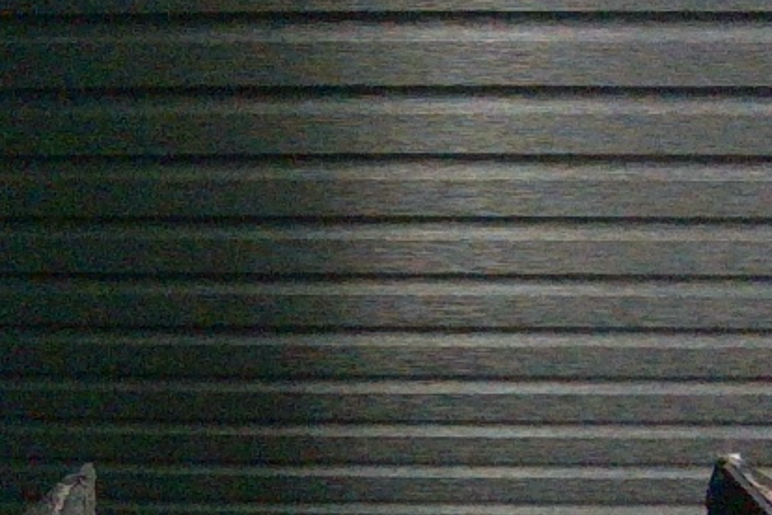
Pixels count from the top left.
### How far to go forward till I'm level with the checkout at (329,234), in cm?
17.2

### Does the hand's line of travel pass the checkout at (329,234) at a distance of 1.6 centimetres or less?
No.

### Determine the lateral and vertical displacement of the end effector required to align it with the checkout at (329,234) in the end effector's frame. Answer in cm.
left by 0.9 / down by 3.7

